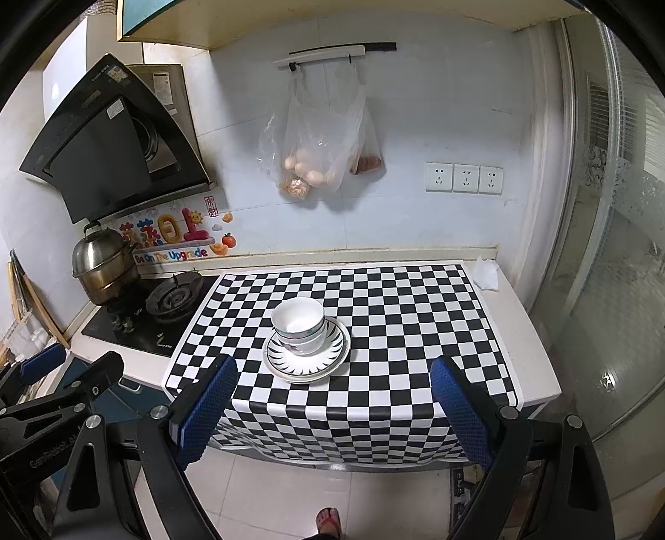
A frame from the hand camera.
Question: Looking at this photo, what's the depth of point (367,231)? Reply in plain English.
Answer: It's roughly 880 millimeters from the lens.

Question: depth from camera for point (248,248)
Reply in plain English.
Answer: Around 977 millimeters.

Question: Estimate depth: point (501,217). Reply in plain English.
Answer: Looks like 768 millimeters.

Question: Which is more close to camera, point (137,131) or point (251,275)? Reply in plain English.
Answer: Point (137,131) is closest.

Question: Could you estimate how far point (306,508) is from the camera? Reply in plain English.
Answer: Its depth is about 835 millimeters.

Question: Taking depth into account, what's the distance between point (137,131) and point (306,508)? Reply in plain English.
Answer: Around 1587 millimeters.

